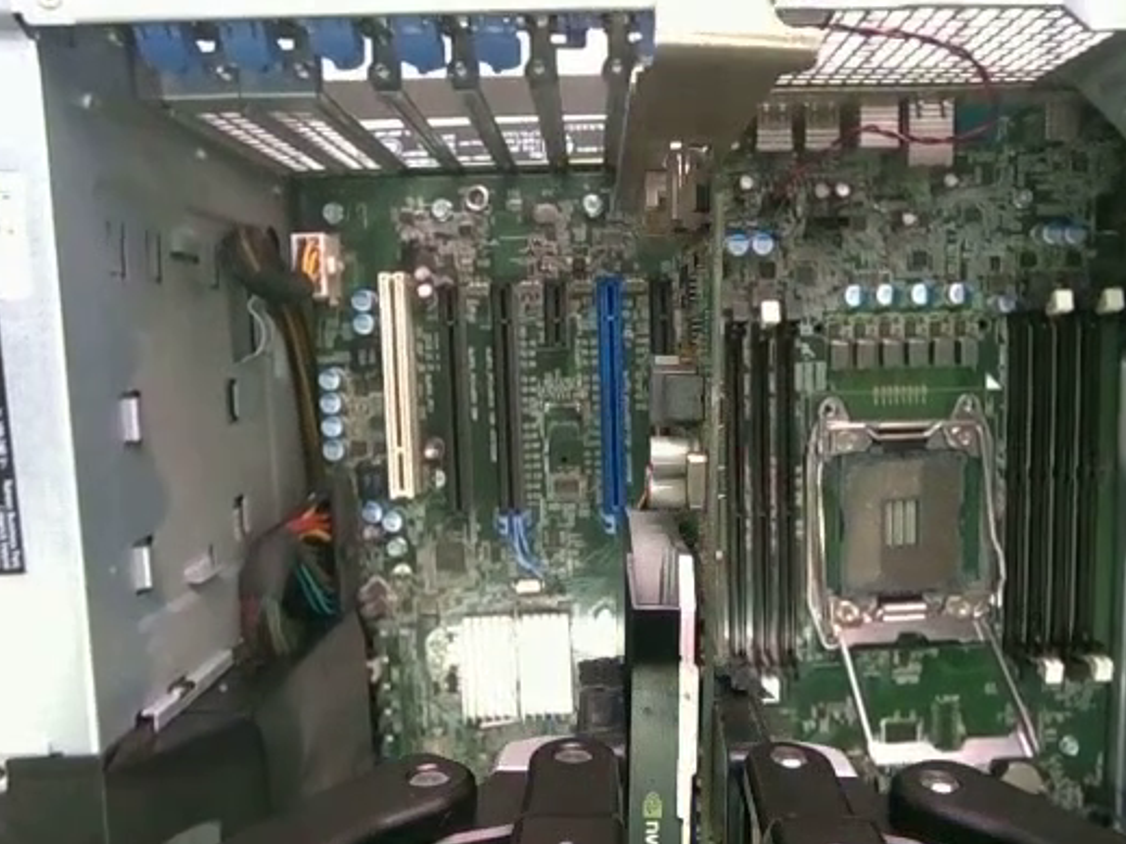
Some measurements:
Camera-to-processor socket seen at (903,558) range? Approx. 0.347m
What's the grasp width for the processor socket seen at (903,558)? Approx. 0.077m
